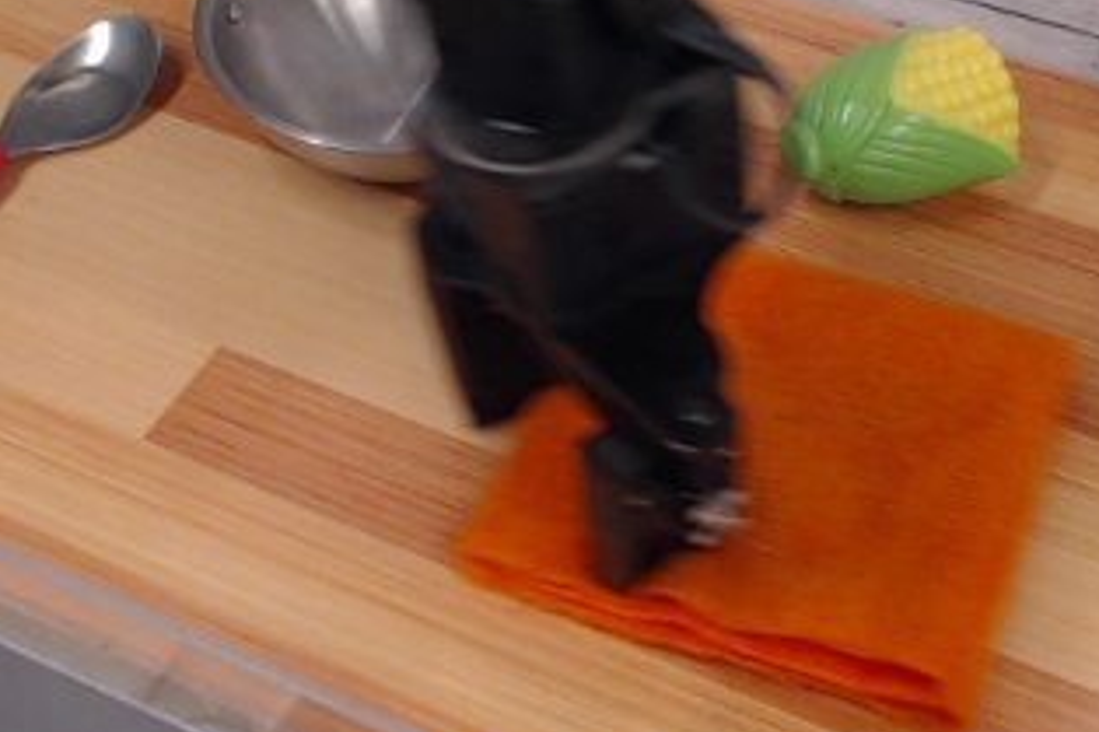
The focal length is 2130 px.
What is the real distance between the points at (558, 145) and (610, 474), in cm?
6.6
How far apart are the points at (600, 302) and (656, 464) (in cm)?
3.1
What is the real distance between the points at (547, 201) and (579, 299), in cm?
2.7
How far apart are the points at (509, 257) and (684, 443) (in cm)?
4.7
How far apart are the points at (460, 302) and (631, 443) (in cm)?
6.4
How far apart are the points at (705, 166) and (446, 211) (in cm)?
6.9
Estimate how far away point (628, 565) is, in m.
0.409
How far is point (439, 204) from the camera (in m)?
0.435
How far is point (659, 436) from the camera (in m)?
0.382
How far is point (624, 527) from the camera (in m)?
0.395
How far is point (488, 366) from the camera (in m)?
0.453
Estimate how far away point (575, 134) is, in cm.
35.7
